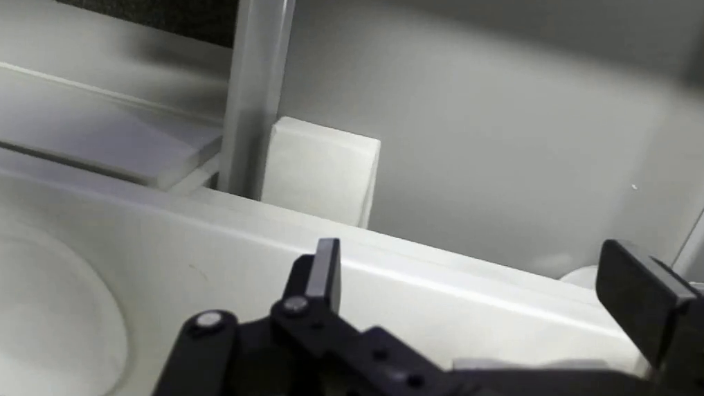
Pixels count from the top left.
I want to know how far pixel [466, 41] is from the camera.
47.9 centimeters, roughly.
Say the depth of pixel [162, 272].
It's about 38.7 centimeters away.
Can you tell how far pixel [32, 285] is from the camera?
Approximately 40.5 centimeters.
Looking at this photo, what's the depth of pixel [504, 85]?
Roughly 49.1 centimeters.
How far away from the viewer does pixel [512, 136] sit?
51.0 centimeters, roughly.
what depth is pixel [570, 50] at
47.1 centimeters.
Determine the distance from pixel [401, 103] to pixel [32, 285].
Just about 37.7 centimeters.
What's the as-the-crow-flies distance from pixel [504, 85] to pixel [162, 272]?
About 37.4 centimeters, straight-line.
